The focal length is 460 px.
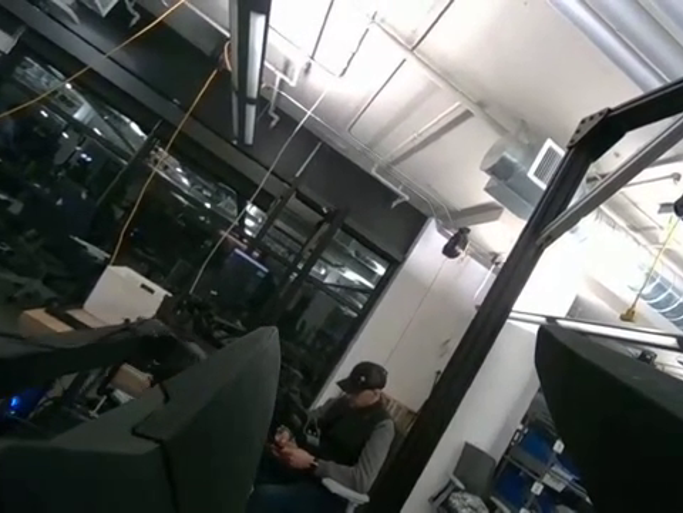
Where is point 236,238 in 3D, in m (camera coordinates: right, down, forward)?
(-1.030, -0.176, 4.674)

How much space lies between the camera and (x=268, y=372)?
95 mm

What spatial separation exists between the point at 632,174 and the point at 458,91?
2.668 meters

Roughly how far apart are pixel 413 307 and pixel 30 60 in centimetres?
442.8

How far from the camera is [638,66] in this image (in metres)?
1.622

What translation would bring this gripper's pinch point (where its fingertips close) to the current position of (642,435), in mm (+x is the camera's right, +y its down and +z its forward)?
(29, 8, -40)

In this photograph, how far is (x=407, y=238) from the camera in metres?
5.298

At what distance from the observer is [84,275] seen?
4.135 meters

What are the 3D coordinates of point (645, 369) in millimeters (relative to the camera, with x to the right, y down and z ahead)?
(53, 20, 76)

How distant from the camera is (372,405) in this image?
2554mm

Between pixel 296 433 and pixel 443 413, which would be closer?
pixel 443 413

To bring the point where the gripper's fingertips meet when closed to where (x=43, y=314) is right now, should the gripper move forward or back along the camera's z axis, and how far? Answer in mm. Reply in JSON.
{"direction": "forward", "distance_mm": 1670}

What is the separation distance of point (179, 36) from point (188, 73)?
384 mm

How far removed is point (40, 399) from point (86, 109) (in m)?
3.225

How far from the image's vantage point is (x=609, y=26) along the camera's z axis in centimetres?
159.0

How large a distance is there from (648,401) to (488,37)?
2852mm

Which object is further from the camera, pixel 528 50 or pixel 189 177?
pixel 189 177

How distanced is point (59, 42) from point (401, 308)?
4.252 metres

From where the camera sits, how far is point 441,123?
3.518 metres

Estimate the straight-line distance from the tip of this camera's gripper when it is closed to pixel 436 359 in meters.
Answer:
5.224

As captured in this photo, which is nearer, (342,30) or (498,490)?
(342,30)

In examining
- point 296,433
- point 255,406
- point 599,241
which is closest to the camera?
point 255,406

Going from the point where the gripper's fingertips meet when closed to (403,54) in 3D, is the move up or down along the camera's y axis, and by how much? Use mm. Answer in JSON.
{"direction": "up", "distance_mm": 1359}

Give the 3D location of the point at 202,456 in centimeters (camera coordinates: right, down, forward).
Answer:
(-2.0, 2.9, 6.9)

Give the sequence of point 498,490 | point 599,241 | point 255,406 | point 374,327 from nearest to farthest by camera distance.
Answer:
1. point 255,406
2. point 599,241
3. point 498,490
4. point 374,327

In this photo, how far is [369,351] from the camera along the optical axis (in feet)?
16.445

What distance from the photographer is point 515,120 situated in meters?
2.971
